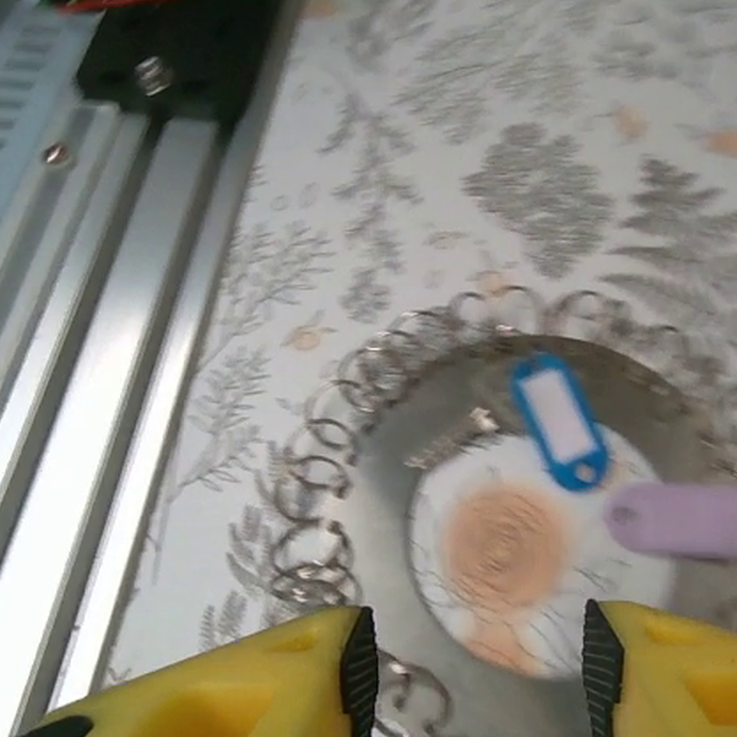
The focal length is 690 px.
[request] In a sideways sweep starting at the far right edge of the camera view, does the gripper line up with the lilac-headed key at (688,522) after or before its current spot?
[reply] Before
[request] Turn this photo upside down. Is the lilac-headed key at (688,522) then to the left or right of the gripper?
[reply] Left
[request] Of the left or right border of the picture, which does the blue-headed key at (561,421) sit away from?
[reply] Left
